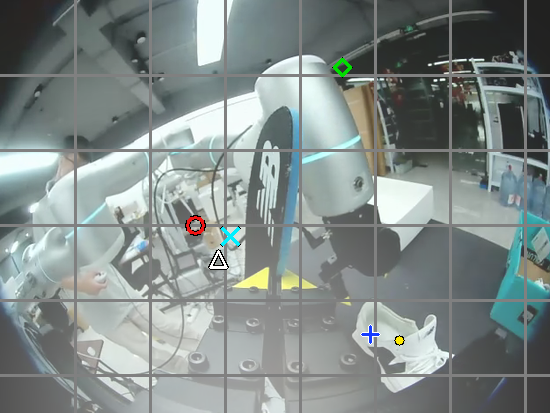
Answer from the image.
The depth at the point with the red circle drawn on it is 397 centimetres.
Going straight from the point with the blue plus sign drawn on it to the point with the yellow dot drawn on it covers 8 centimetres.
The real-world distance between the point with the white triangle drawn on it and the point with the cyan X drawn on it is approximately 91 centimetres.
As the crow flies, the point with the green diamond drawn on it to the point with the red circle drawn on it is 544 centimetres.
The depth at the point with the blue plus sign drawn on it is 30 centimetres.
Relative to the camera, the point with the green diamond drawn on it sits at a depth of 366 centimetres.
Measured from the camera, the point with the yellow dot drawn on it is 23 centimetres away.
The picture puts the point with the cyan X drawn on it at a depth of 306 centimetres.
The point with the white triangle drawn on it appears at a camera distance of 217 centimetres.
